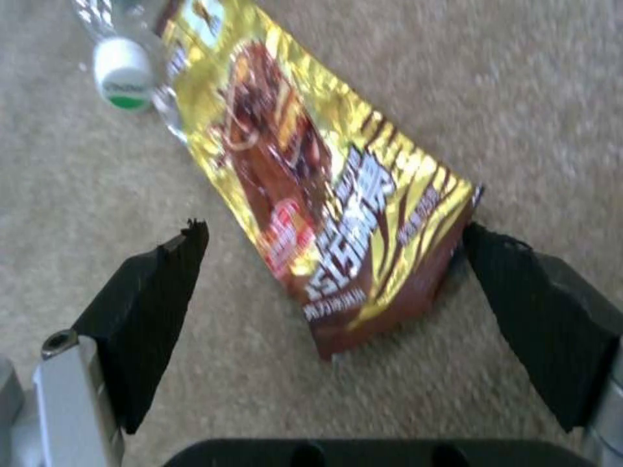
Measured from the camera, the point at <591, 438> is 7 cm away.
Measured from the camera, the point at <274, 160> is 16 cm away.
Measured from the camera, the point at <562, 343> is 8 cm away.
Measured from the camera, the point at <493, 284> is 11 cm away.
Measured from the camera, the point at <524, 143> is 13 cm away.
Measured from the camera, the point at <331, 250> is 14 cm away.
